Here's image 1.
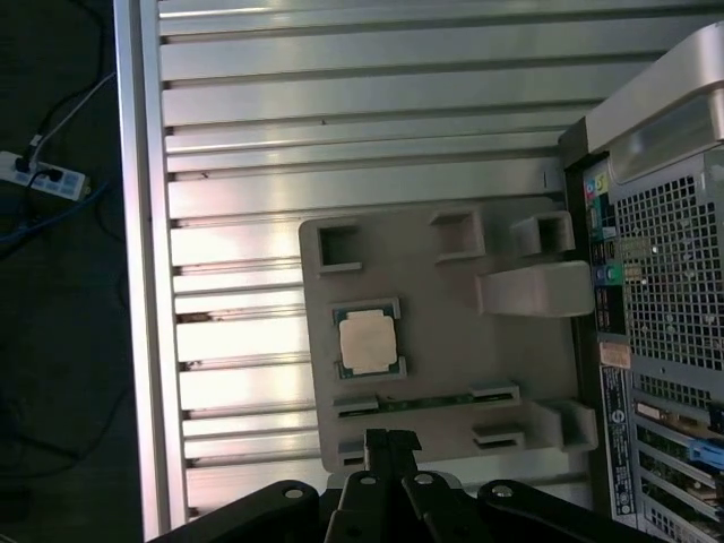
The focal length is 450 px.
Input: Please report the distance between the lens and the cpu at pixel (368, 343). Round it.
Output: About 35 cm from the camera.
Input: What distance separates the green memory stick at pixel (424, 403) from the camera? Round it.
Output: Somewhere near 36 cm.
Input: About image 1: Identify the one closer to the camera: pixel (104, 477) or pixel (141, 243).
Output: Pixel (141, 243) is closer.
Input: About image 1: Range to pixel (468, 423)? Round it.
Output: Its depth is about 36 cm.
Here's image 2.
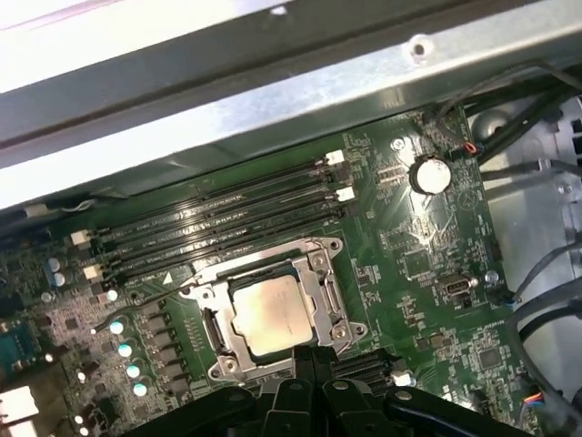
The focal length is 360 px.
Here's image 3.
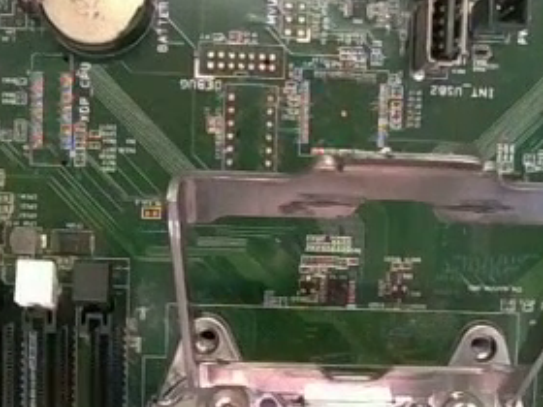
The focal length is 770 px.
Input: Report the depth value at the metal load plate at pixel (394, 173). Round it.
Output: Somewhere near 10 cm.
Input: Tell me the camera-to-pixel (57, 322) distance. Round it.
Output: The depth is 15 cm.
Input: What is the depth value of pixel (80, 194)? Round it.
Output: Roughly 15 cm from the viewpoint.
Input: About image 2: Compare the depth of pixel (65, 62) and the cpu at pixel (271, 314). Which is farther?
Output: The cpu at pixel (271, 314) lies farther out.
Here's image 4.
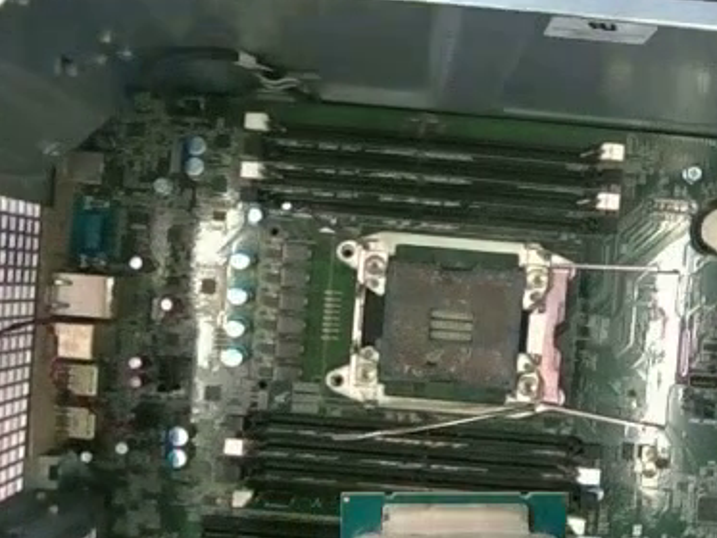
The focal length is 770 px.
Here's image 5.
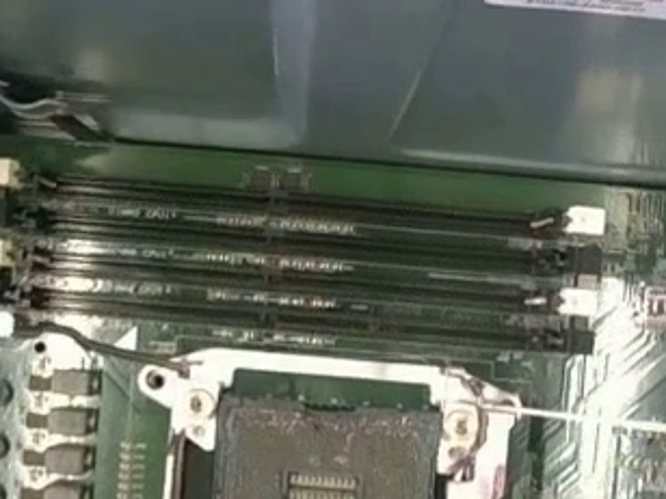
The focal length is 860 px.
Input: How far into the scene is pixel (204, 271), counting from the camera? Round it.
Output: About 23 cm from the camera.
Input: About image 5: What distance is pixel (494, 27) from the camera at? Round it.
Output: Looks like 15 cm.
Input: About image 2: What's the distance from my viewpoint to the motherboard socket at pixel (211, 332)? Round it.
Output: About 22 cm from the camera.
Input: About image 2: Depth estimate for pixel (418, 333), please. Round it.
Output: About 23 cm.
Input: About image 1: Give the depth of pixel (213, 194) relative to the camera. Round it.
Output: About 37 cm from the camera.
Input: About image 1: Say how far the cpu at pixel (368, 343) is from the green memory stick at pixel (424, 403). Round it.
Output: approx 7 cm
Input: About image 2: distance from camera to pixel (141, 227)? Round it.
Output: 22 cm, roughly.
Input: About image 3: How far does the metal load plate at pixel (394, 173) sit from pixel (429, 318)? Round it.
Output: Best guess: 7 cm.
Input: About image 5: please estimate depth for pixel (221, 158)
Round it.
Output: Around 24 cm.
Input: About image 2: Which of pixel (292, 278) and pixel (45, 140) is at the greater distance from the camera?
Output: The more distant is pixel (292, 278).
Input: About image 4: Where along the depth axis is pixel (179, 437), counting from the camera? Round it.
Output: The camera is 33 cm from pixel (179, 437).
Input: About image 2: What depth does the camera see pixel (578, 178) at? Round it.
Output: 23 cm, roughly.
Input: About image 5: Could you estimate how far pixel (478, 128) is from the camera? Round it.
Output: It's roughly 20 cm from the lens.
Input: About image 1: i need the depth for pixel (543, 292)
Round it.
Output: Its depth is about 23 cm.
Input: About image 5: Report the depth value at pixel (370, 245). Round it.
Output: I'd say 23 cm.
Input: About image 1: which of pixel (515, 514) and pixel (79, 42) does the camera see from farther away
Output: Pixel (79, 42), it's more distant.
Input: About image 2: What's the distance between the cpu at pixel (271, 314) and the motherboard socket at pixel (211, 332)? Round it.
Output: ~4 cm
